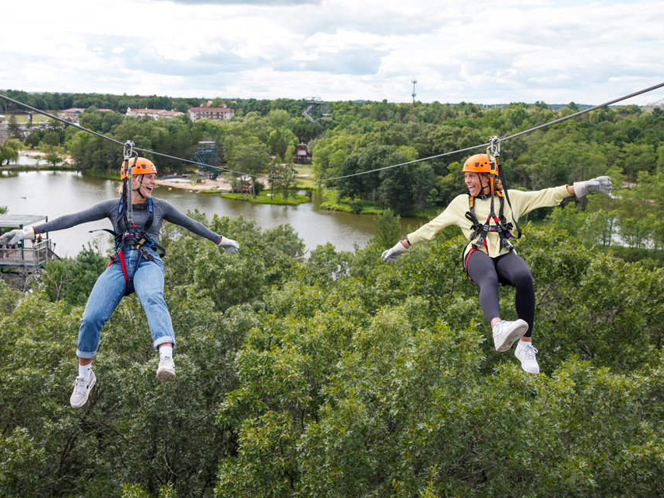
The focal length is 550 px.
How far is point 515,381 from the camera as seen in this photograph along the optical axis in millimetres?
10476

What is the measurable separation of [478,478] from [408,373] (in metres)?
2.99

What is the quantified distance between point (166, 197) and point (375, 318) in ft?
173

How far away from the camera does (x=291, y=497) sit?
389 inches

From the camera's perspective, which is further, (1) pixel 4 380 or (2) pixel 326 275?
(2) pixel 326 275

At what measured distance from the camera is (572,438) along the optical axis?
36.1 feet

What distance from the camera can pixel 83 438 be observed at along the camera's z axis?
12106 millimetres

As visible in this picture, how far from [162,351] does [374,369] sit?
590cm

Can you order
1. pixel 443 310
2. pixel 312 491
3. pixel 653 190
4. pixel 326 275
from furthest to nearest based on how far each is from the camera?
pixel 653 190 > pixel 326 275 > pixel 443 310 > pixel 312 491

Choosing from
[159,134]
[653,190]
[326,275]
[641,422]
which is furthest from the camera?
[159,134]

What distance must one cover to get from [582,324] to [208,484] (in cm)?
1092

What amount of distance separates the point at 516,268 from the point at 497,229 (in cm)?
46

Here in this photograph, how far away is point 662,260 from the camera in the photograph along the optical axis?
40.3 meters

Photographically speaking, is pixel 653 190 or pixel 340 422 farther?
pixel 653 190

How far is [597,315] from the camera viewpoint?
16.6m

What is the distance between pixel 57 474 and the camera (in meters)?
12.4

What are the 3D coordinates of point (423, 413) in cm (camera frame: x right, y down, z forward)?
(159, 289, 974)

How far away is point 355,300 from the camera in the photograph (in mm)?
14921

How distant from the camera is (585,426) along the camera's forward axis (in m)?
10.9

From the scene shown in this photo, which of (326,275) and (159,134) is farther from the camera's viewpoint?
(159,134)

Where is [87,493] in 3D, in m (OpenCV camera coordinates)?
(-5.07, 5.08, 11.36)

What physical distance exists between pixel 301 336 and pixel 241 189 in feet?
186

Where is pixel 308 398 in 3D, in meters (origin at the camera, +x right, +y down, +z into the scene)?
(-0.45, 2.84, 10.52)
